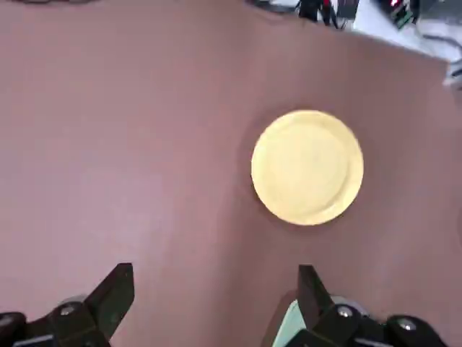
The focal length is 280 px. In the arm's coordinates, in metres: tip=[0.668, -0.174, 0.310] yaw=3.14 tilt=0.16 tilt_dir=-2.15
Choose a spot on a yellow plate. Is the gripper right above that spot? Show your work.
Yellow plate: at (307, 158)
Going straight down, the gripper lands at: (214, 209)
Gap right in the picture ≈ 0.156 m
Gap up in the picture ≈ 0.084 m
Picture right, in the arm's axes = (cos(yaw), sin(yaw)) = (cos(3.14), sin(3.14)) = (-1.000, 0.002)
Picture up, in the arm's axes = (-sin(yaw), cos(yaw)) = (-0.002, -1.000)
Move = gap right * picture right + gap up * picture up = 0.156 * (-1.000, 0.002) + 0.084 * (-0.002, -1.000) = (-0.156, -0.084) m
Target = tip + move = (0.668, -0.174) + (-0.156, -0.084) = (0.512, -0.258) m
Length of the move = sqrt((-0.156)^2 + (-0.084)^2) = 0.177 m
Lined up (within 0.02 m)? 0.177 >= 0.02, so no
